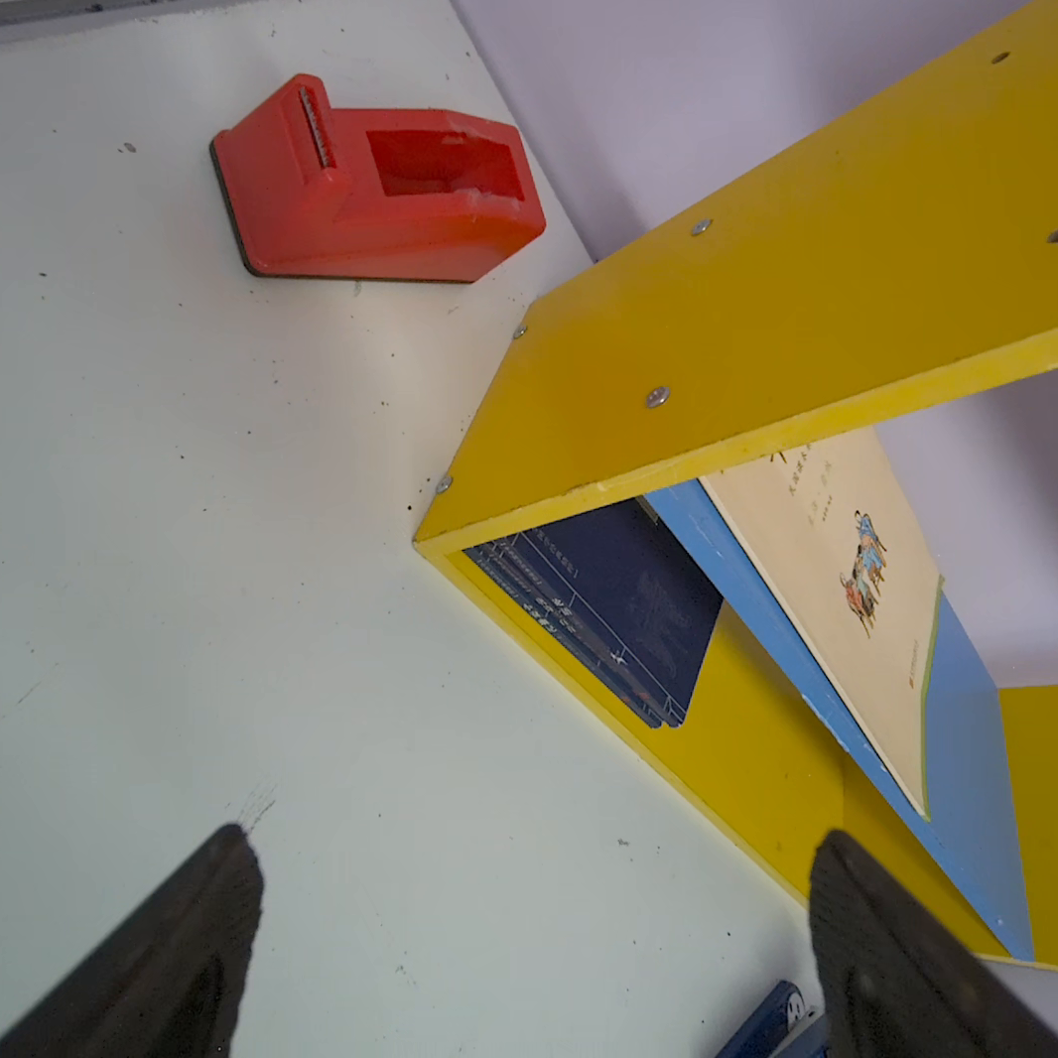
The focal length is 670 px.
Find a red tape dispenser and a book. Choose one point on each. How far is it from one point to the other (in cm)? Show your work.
Red tape dispenser: at (359, 196), depth: about 30.2 cm
Book: at (604, 580), depth: about 38.9 cm
Gap across the image: about 21.3 cm
Depth gap = 38.9 - 30.2 = 8.7 cm
Straight-line distance = sqrt(gap across the image^2 + depth gap^2) = sqrt(21.3^2 + 8.7^2) = 23.0 cm
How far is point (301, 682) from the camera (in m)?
0.285
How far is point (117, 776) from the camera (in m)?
0.230
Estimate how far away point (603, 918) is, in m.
0.382
